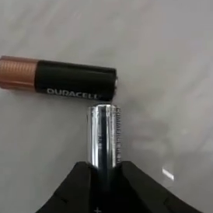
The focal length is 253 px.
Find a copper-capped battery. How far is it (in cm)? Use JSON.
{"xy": [56, 79], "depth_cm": 10.6}
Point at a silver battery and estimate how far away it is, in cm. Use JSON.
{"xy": [104, 131], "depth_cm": 9.8}
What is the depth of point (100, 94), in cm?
10.4
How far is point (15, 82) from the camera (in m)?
0.109
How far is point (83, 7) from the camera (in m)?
0.116
